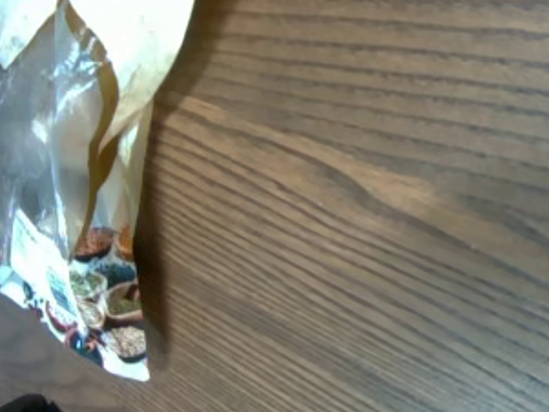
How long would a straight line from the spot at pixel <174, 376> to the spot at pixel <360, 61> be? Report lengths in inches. 6.8 inches.
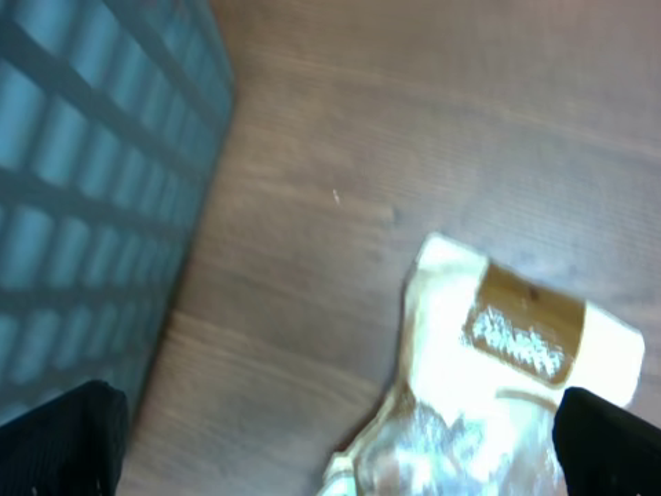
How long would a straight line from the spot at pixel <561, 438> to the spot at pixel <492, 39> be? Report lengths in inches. 12.5 inches.
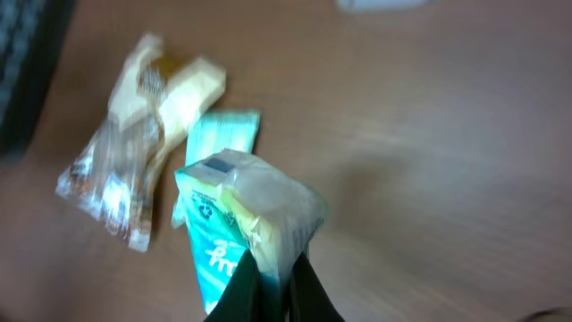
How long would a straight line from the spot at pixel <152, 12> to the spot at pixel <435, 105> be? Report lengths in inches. 14.6 inches.
